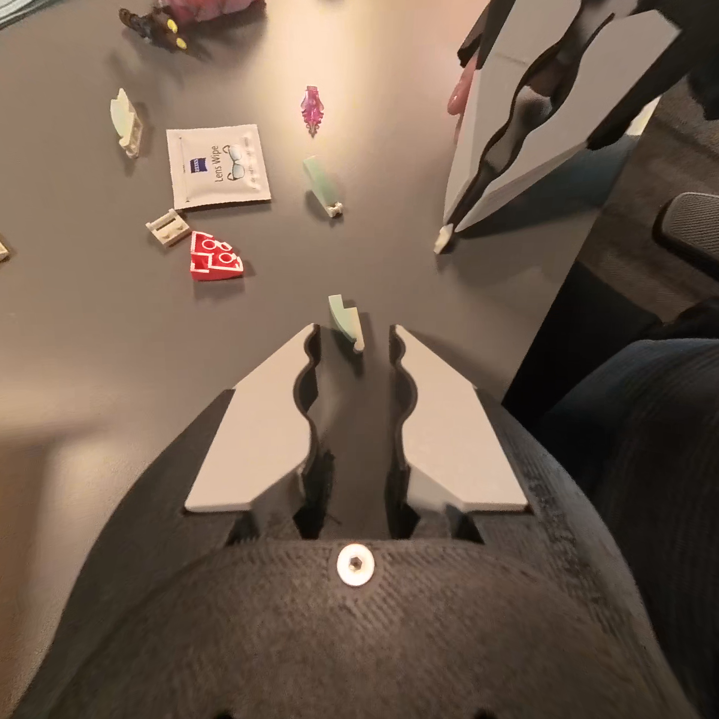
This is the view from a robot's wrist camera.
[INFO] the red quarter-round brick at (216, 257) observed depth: 6.1 inches
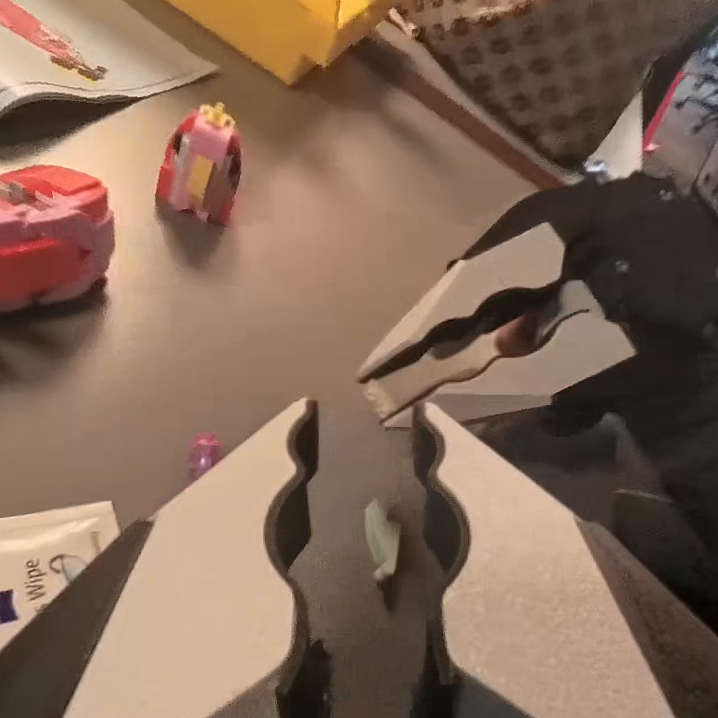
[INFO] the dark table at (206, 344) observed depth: 10.0 inches
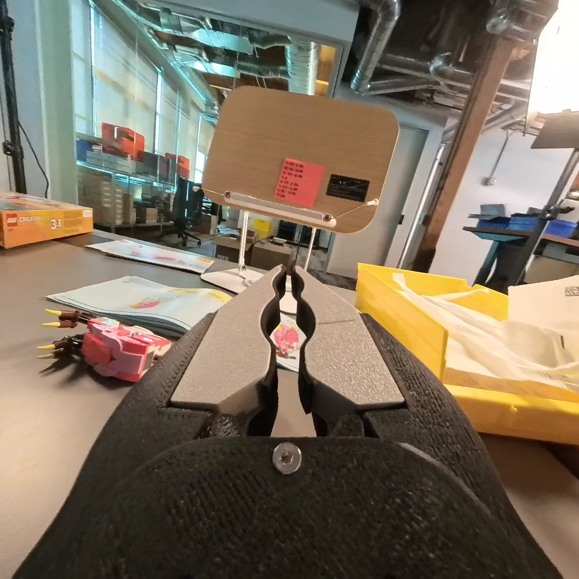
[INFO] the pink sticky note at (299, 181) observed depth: 17.7 inches
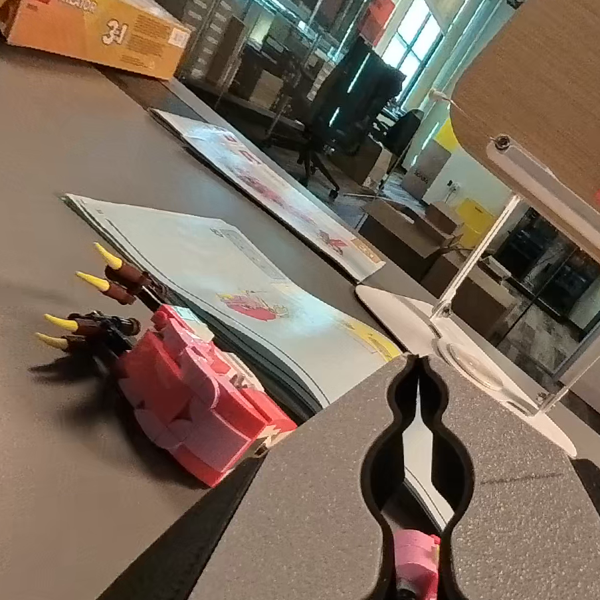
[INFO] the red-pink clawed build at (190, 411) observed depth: 7.6 inches
